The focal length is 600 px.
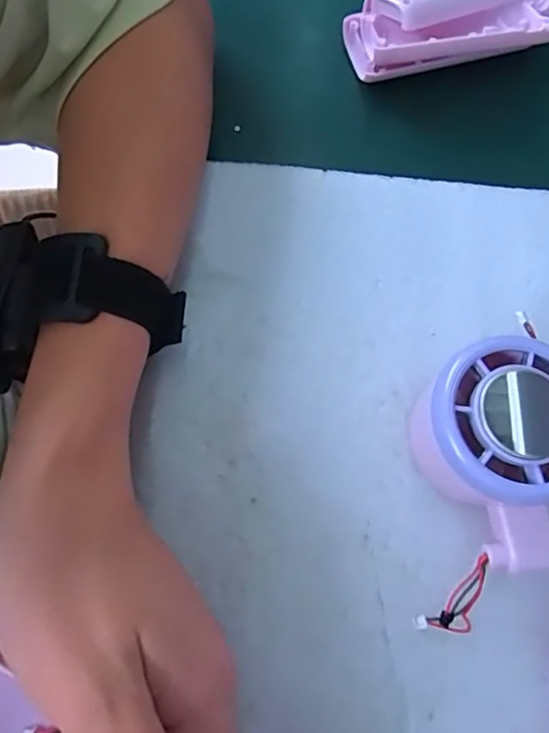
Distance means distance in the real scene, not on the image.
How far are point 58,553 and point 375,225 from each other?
189 mm

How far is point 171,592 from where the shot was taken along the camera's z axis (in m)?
0.195

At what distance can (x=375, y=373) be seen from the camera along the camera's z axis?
0.862 feet

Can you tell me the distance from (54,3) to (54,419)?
0.158 m

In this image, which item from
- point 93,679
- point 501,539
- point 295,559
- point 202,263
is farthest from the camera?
point 202,263

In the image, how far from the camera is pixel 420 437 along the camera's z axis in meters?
0.256

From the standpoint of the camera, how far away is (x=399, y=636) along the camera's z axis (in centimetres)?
24.1

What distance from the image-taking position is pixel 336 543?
24.9cm

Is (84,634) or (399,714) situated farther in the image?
(399,714)

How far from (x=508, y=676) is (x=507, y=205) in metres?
0.195

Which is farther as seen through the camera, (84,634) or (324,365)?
(324,365)

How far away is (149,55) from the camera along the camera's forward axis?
0.765ft

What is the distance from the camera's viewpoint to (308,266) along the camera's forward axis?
0.277 m

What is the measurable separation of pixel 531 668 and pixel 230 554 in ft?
0.382

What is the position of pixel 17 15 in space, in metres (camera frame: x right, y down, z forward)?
(-0.102, -0.139, 0.219)

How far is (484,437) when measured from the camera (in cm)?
20.5

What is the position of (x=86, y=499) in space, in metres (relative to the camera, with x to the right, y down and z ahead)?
(-0.059, 0.039, 0.197)

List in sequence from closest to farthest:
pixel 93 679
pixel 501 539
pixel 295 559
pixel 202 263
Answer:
pixel 93 679, pixel 501 539, pixel 295 559, pixel 202 263

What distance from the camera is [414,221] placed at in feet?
0.916

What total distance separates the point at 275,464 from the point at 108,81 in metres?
0.172

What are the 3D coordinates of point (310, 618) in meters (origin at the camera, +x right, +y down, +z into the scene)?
(0.014, 0.090, 0.242)

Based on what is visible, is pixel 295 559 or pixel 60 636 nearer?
pixel 60 636

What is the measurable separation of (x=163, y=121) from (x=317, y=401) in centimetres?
13.7
